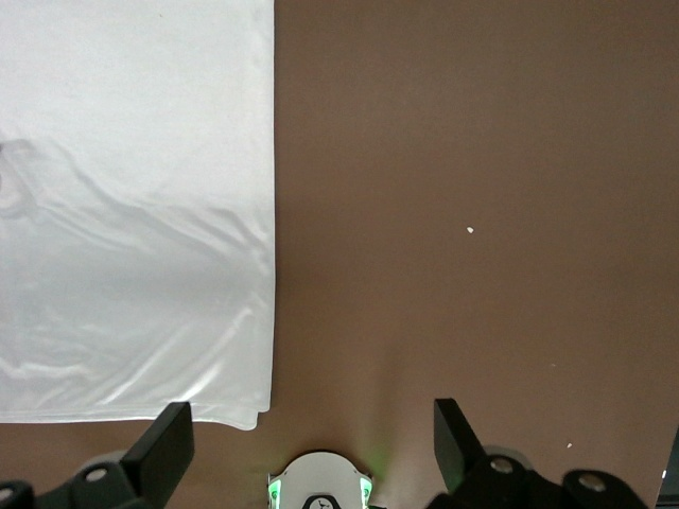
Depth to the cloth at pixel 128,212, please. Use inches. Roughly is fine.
Around 24 in.
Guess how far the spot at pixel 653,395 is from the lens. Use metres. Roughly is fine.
Looks like 0.74 m.
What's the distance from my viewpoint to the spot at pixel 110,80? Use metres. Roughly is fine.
0.56 m.
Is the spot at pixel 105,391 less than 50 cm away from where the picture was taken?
no
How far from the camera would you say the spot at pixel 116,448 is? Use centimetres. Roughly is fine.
About 71 cm from the camera.
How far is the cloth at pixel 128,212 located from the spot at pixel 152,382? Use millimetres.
That's roughly 285 mm.
